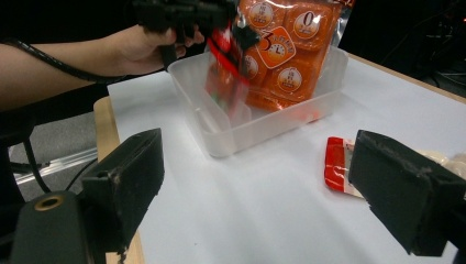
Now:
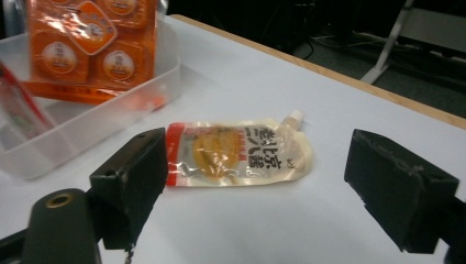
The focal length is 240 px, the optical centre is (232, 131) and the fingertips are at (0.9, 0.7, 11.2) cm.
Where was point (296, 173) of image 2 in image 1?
out of view
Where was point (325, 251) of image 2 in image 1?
out of view
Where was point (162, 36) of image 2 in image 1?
[330, 60]
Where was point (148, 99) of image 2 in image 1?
[309, 113]
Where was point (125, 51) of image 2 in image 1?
[298, 68]
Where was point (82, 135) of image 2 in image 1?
[259, 133]
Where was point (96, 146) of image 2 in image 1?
[262, 143]
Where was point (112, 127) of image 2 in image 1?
[277, 130]
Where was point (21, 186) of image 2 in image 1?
[210, 161]
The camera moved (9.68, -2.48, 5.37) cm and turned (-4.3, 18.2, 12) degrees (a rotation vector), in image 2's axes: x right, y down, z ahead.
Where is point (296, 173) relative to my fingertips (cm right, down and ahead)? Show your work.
Same point in image 1: out of view, so can't triangulate
Estimated depth ~ 23.9 cm
Right of the camera = (x - centre x) * depth / focal length = (296 - 232) * 23.9 / 240 = 6.4 cm
Down from the camera = (y - centre y) * depth / focal length = (173 - 131) * 23.9 / 240 = 4.2 cm
Offset = (right, down, depth) - fingertips = (6.4, 4.2, 23.9) - (0.9, 0.7, 11.2) = (5.5, 3.5, 12.7) cm
Would closing now pinch that exact spot? no
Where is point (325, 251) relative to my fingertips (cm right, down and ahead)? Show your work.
Same point in image 1: out of view, so can't triangulate
Estimated depth ~ 19.7 cm
Right of the camera = (x - centre x) * depth / focal length = (325 - 232) * 19.7 / 240 = 7.6 cm
Down from the camera = (y - centre y) * depth / focal length = (251 - 131) * 19.7 / 240 = 9.8 cm
Offset = (right, down, depth) - fingertips = (7.6, 9.8, 19.7) - (0.9, 0.7, 11.2) = (6.7, 9.1, 8.5) cm
Would closing now pinch that exact spot? no
